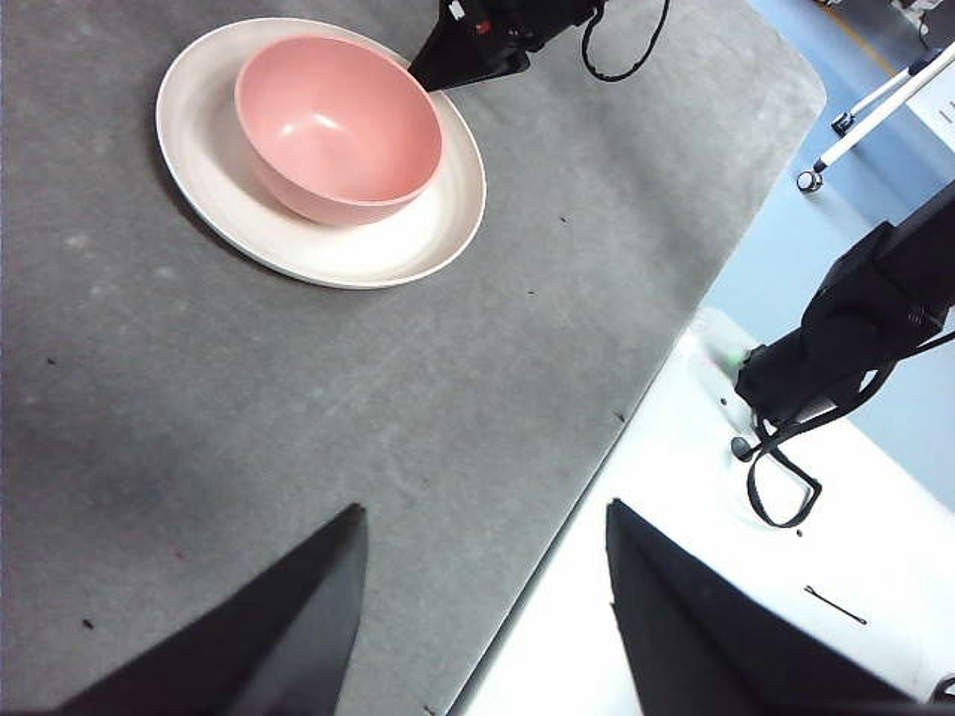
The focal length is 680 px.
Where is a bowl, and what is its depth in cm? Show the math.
Position in the image: (339, 126)
Edges: (311, 35), (371, 221)
Size in pixels = √((371 − 311)² + (221 − 35)²) = 195 px
Real size ≈ 11.9 cm
Distance from the camera = focal length × real size ÷ size in pixels = 680 × 11.9 ÷ 195 = 41.5 cm
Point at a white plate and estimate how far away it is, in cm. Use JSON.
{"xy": [415, 242], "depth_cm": 44.9}
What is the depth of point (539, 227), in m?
0.511
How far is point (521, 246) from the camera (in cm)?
49.4
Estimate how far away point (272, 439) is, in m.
0.355
